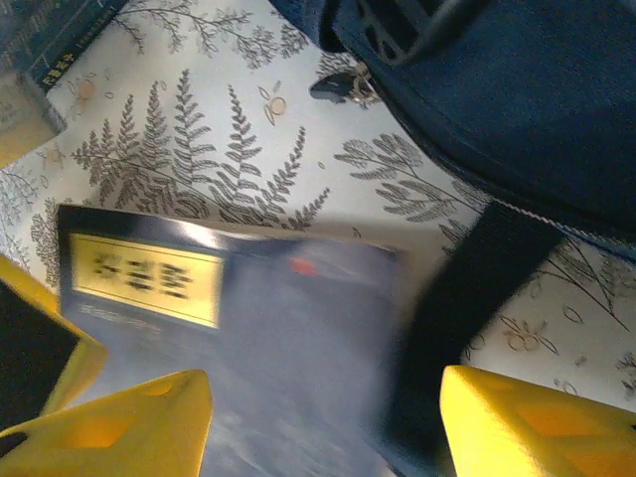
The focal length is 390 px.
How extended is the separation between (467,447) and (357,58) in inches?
4.40

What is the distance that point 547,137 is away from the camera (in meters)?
0.09

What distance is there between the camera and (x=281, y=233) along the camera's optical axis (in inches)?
6.42

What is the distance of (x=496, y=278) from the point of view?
0.424ft

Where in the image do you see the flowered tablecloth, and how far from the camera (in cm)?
[199,149], 18.2 cm

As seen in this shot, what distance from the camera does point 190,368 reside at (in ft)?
0.57

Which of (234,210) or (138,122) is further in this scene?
(138,122)

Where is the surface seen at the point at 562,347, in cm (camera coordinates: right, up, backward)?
(7.7, -3.5, -12.2)

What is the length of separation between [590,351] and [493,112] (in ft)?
0.27

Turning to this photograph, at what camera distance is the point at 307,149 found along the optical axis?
159 mm

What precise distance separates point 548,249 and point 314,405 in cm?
10.2

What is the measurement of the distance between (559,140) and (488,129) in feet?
0.05

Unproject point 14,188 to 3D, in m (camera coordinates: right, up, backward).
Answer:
(-0.193, 0.031, -0.241)

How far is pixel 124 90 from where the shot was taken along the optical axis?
20.2 centimetres

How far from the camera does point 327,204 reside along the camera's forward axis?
0.509 ft

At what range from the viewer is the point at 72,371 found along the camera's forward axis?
0.467ft

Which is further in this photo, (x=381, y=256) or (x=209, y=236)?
(x=209, y=236)

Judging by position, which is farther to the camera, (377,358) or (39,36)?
(39,36)

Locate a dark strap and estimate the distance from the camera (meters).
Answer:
(467, 308), 0.133 meters
